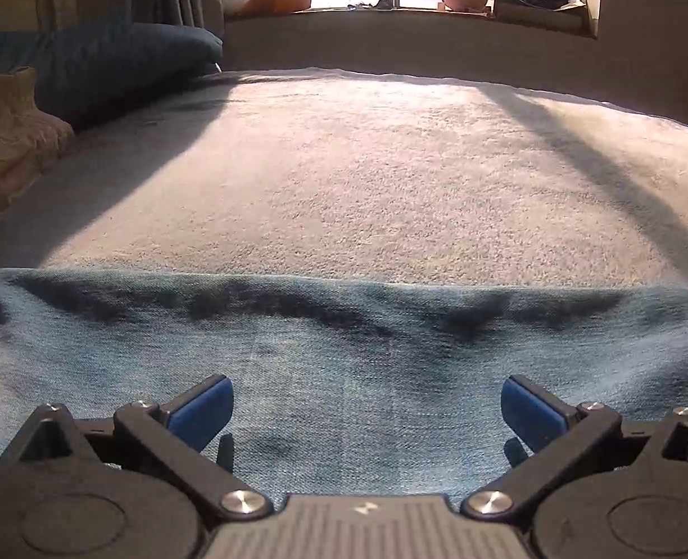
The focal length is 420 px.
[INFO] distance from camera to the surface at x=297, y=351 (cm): 17
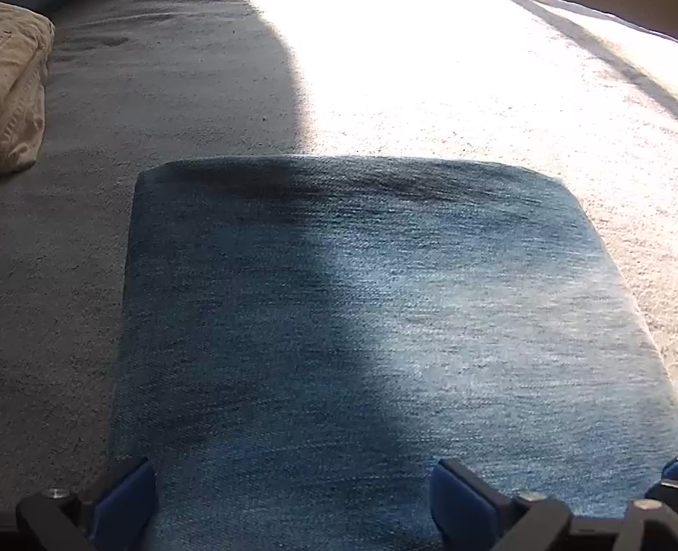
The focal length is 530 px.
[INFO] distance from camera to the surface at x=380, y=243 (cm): 22
